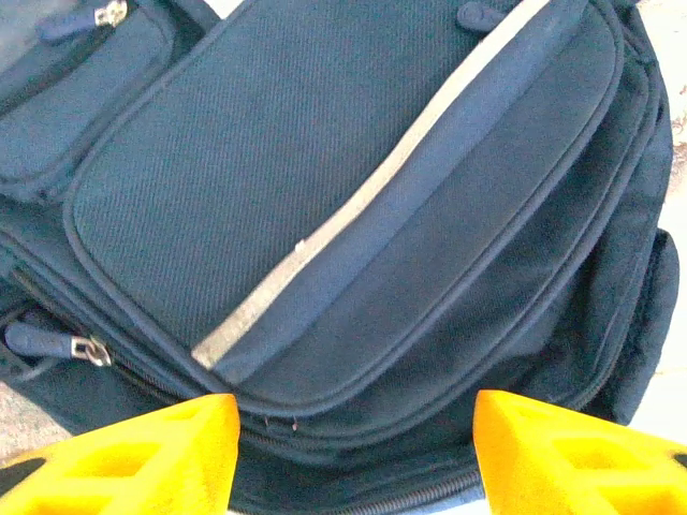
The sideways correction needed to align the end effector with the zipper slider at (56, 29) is 14 centimeters to the left.
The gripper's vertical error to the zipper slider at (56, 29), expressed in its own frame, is 8 centimeters up.
